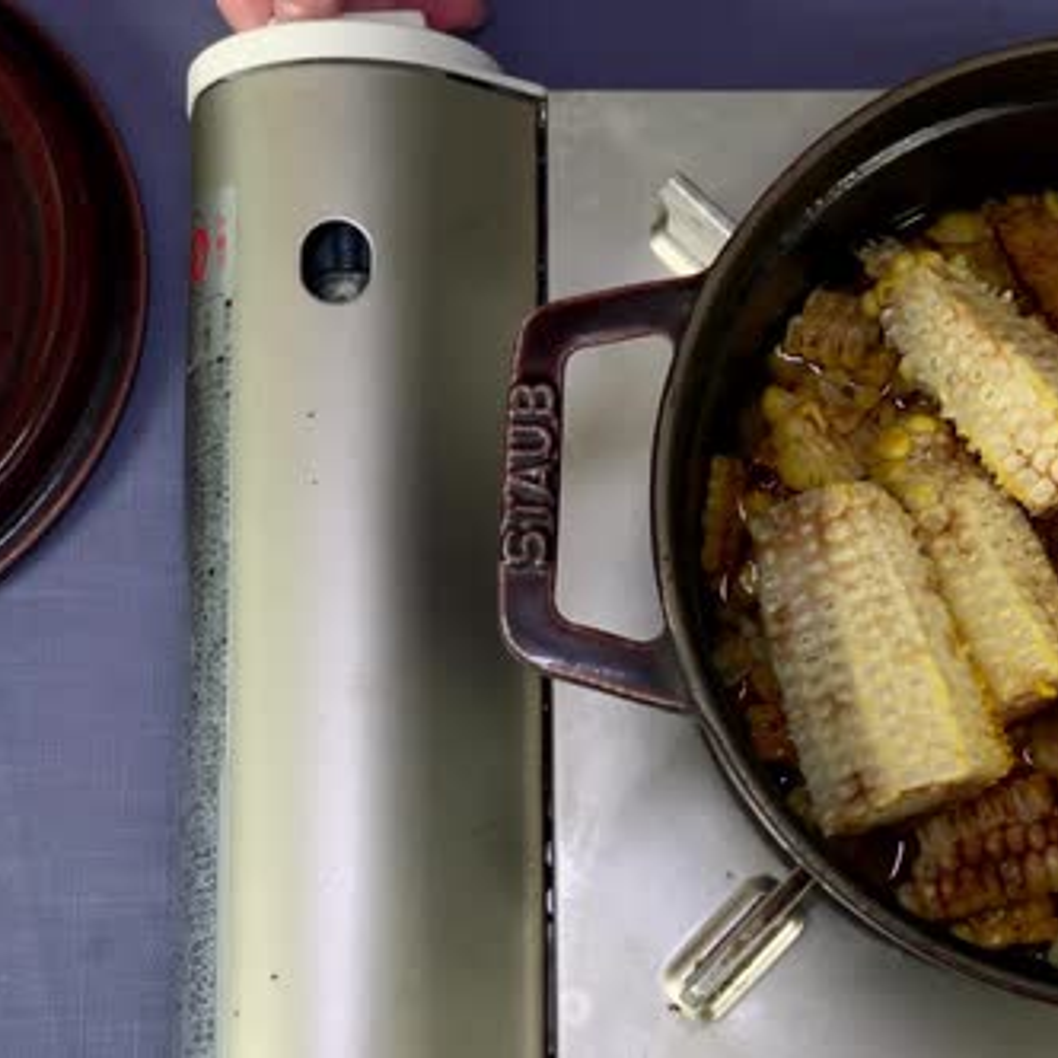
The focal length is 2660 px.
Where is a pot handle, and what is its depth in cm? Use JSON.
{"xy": [546, 482], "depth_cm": 65.4}
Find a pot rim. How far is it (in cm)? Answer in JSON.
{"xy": [938, 941], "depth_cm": 63.3}
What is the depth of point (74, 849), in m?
0.775
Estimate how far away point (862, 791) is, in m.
0.673
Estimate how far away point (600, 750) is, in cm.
72.8
